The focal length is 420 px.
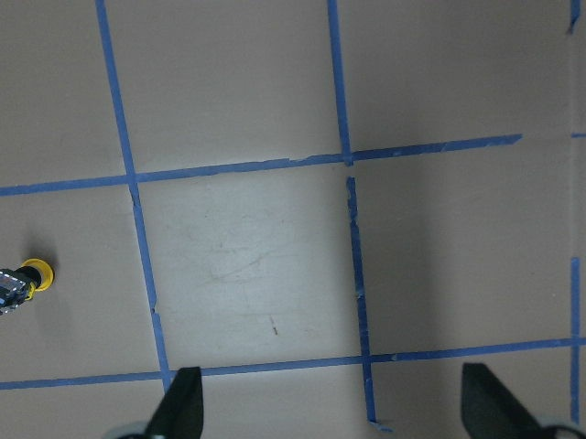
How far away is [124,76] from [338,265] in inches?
11.91

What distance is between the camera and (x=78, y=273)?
1.577ft

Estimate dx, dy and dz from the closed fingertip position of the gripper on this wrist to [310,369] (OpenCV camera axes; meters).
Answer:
(0.004, 0.119, 0.337)

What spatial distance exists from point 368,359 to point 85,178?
377 millimetres

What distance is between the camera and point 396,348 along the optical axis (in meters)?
0.490

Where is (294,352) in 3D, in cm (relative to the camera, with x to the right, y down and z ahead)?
(-0.3, 15.6, 49.4)

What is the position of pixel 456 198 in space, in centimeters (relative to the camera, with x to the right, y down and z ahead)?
(17.1, -2.2, 45.5)

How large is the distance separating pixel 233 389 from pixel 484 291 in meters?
0.312

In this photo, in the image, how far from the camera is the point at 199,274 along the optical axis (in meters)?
0.478

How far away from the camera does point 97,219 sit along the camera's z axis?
468 mm

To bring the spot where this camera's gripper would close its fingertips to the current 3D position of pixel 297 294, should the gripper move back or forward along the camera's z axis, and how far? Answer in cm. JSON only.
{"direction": "forward", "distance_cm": 31.9}

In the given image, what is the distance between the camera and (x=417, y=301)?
18.82 inches

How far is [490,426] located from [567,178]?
1.349 ft

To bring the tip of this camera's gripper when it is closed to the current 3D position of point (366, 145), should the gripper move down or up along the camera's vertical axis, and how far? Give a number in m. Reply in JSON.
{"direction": "up", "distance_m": 0.136}

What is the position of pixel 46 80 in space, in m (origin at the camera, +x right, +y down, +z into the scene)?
(-0.262, -0.145, 0.440)

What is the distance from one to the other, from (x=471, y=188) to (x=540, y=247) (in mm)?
103

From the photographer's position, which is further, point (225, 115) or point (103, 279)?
point (103, 279)

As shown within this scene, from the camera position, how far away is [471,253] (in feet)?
1.529

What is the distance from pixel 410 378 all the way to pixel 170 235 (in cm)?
32.2

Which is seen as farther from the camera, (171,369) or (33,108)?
(171,369)

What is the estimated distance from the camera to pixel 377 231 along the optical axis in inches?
18.26

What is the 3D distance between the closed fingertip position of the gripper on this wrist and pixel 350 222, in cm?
31.0

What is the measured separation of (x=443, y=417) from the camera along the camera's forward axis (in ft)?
1.662

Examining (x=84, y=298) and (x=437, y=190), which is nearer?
(x=437, y=190)

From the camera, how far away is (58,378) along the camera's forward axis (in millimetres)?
507
